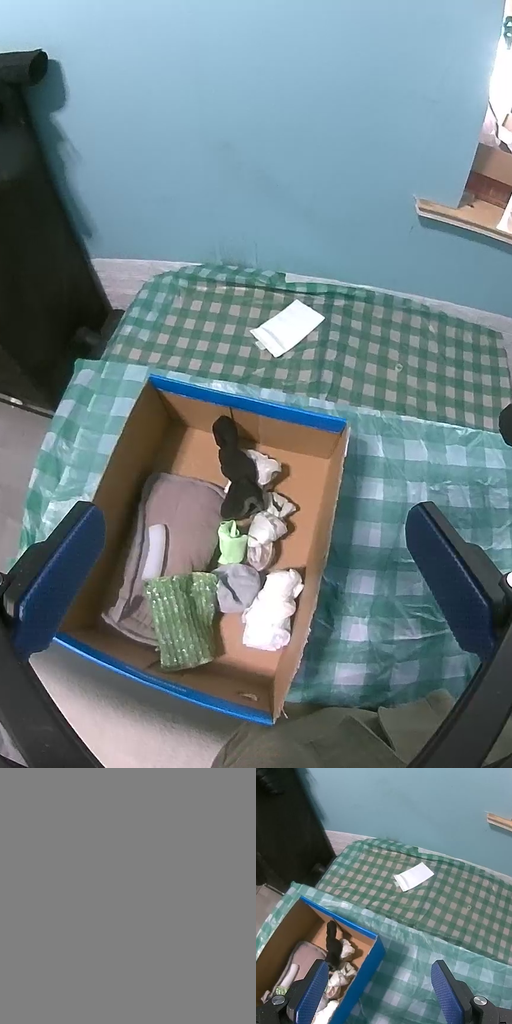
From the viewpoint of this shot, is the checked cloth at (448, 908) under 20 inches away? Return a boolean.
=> false
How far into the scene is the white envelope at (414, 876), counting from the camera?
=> 37.3 inches
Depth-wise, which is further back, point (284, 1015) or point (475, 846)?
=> point (475, 846)
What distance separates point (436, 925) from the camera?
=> 30.8 inches
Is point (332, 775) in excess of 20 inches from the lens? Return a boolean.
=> true
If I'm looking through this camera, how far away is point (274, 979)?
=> 15.2 inches
